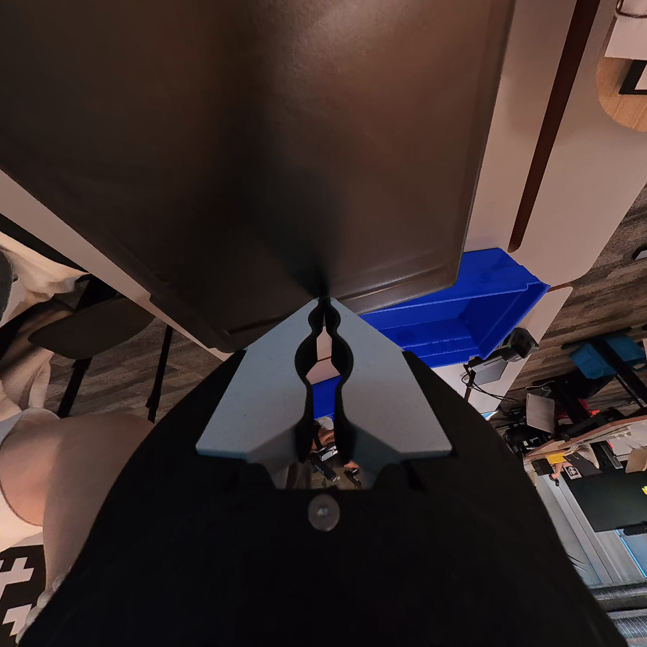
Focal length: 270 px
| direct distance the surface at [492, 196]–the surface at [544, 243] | 16.8 centimeters |
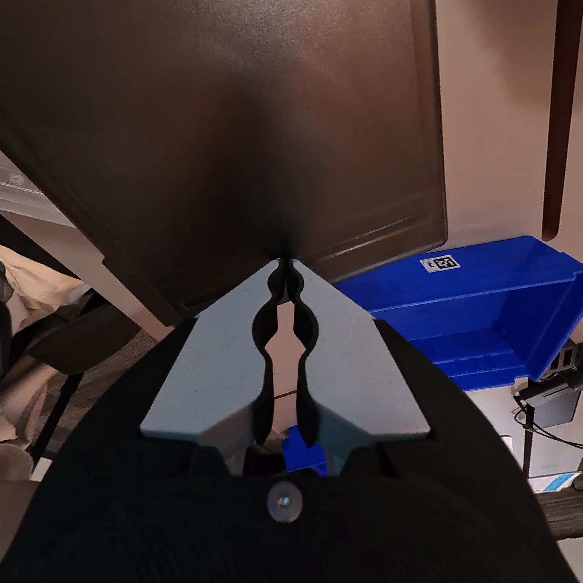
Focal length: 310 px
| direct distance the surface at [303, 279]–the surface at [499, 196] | 37.9 centimeters |
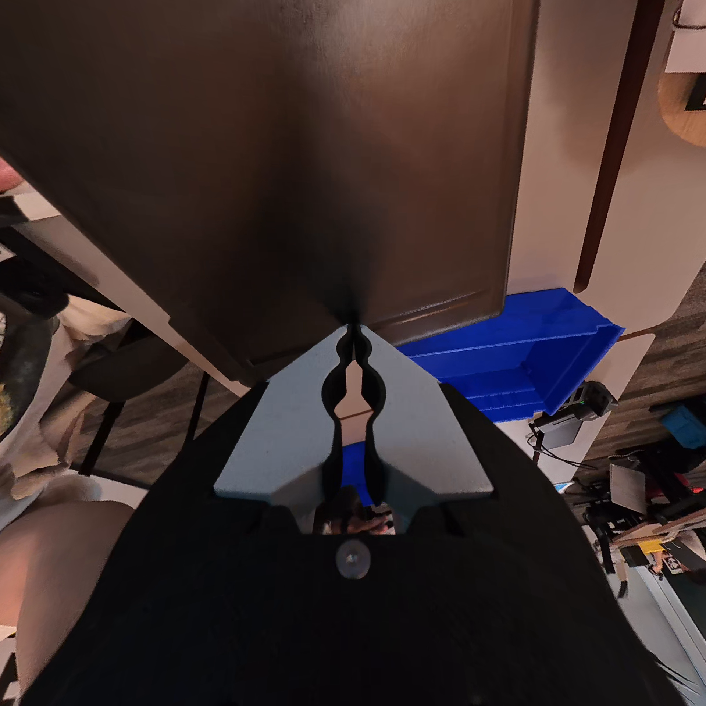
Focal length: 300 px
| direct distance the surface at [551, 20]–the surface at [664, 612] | 699.4 centimeters |
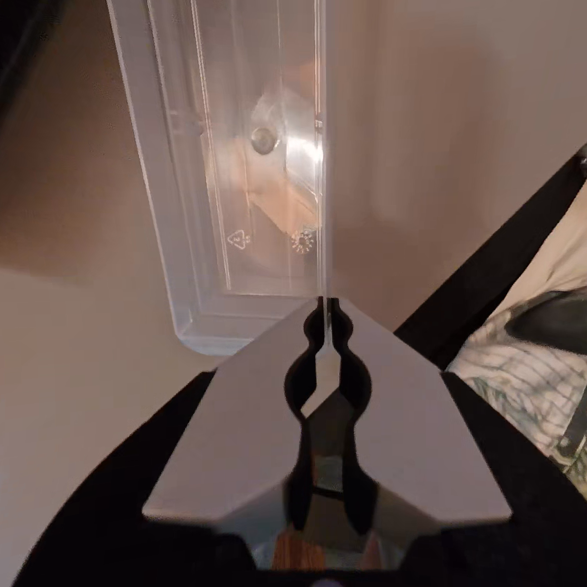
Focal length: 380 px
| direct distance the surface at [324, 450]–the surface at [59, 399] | 26.5 centimeters |
